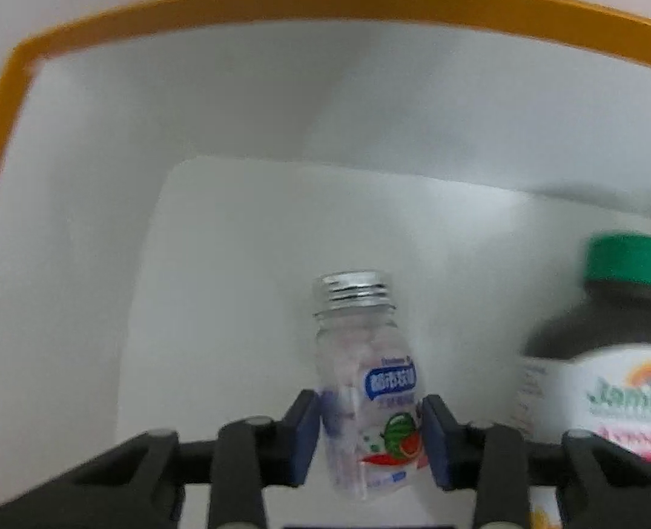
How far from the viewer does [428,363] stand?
0.204 m

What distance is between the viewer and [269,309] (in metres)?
0.226

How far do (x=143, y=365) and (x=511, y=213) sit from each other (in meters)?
0.213

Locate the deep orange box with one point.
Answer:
[360,2]

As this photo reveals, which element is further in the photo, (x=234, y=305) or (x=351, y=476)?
(x=234, y=305)

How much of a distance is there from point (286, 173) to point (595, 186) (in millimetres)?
157

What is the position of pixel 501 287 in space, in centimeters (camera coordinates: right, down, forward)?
(8.4, 1.0, 20.3)

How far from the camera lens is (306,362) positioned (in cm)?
21.6

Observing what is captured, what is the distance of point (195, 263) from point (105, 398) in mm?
91

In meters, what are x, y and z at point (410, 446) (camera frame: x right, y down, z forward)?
(0.028, 0.060, 0.137)

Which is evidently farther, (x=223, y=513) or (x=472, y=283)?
(x=472, y=283)

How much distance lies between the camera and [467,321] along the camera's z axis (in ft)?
0.668

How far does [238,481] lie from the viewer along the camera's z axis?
2.86 inches

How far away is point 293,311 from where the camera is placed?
8.78 inches

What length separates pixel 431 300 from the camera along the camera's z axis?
210mm

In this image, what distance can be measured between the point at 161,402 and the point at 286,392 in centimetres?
7.4

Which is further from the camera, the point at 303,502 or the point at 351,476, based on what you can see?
the point at 303,502

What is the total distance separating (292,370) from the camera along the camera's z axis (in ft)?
0.711
